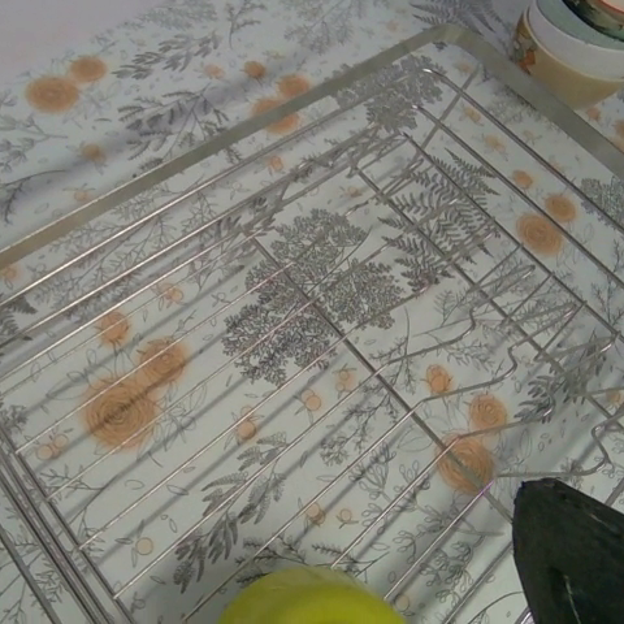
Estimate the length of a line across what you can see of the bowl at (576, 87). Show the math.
Actual size ≈ 9.9 cm
Opposite edges: (512, 46), (619, 90)
Apparent size = √((619 - 512)² + (90 - 46)²) = 116 px
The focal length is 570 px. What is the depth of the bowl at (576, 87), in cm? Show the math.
Depth = focal length · actual size / apparent size = 570 · 9.9 / 116 = 48.6 cm
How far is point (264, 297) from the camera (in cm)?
39.2
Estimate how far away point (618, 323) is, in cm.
43.2
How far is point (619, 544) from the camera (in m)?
0.068
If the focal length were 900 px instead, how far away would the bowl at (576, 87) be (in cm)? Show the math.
Depth = focal length · actual size / apparent size = 900 · 9.9 / 116 = 76.8 cm
